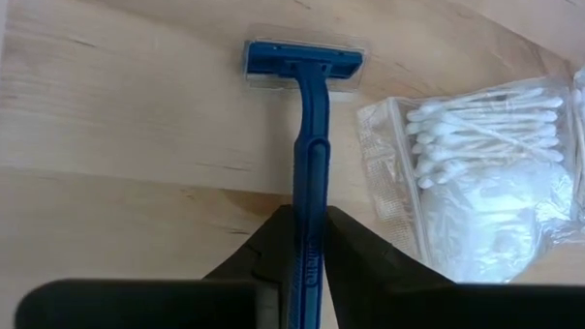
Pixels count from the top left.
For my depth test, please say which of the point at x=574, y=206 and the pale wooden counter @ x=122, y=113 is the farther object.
point at x=574, y=206

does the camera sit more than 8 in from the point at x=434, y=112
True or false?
false

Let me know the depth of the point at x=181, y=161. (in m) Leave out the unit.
0.093

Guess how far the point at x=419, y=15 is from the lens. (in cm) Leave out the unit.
12.9

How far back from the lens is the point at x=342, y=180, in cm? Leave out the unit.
12.1

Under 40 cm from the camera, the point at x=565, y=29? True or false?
true

